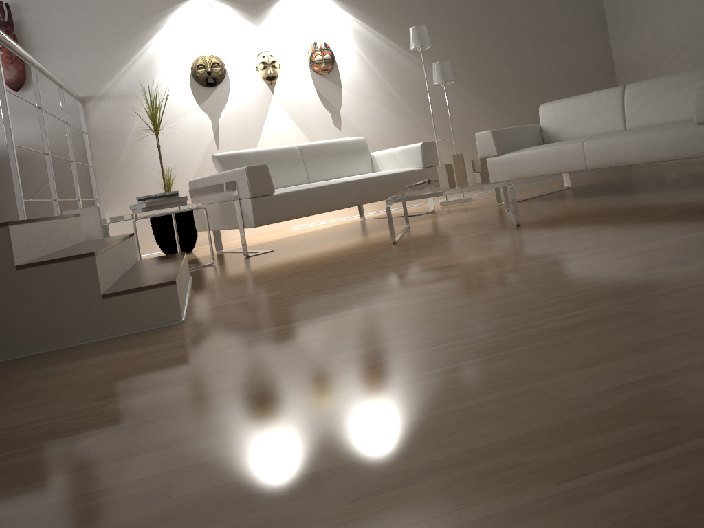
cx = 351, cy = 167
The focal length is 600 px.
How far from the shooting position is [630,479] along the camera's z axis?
2.39 feet

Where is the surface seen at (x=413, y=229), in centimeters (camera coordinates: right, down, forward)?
(40, 40, 392)

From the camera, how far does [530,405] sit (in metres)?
0.98

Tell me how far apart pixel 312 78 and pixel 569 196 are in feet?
8.83

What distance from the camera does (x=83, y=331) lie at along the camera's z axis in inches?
81.0

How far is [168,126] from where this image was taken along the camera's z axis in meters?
5.53

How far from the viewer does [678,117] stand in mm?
4071

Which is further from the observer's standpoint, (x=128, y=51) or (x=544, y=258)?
(x=128, y=51)

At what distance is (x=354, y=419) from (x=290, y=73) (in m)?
5.00

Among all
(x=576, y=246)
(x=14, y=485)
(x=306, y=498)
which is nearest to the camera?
(x=306, y=498)

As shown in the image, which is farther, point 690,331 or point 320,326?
point 320,326

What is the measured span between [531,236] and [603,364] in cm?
173

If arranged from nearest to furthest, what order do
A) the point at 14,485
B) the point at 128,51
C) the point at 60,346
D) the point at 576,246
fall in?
the point at 14,485 → the point at 60,346 → the point at 576,246 → the point at 128,51

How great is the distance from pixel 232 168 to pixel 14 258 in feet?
8.06

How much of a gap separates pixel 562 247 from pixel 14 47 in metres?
3.12

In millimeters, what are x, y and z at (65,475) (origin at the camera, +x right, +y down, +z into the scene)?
(-480, 516, 1008)

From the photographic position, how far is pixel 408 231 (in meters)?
3.85

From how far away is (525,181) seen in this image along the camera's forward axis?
636 centimetres

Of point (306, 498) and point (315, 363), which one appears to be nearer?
point (306, 498)

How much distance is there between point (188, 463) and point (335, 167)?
4.06m

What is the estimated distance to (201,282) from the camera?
308cm

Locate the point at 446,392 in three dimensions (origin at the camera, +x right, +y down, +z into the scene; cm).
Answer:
(17, 41, 109)

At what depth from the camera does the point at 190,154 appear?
18.2 ft
